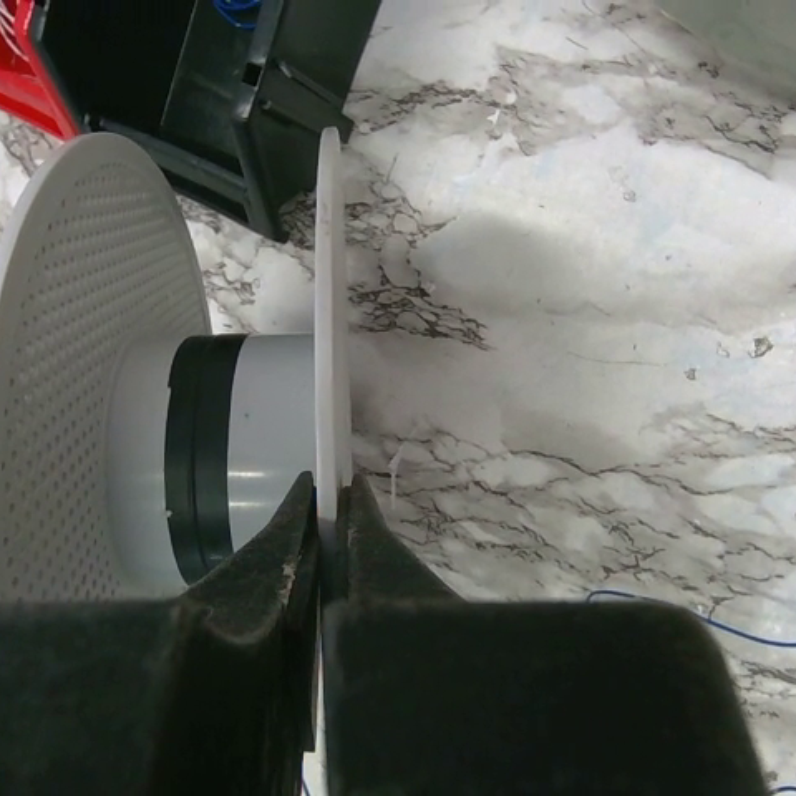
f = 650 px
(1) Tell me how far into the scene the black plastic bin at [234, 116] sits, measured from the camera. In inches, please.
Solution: 9.2 inches.
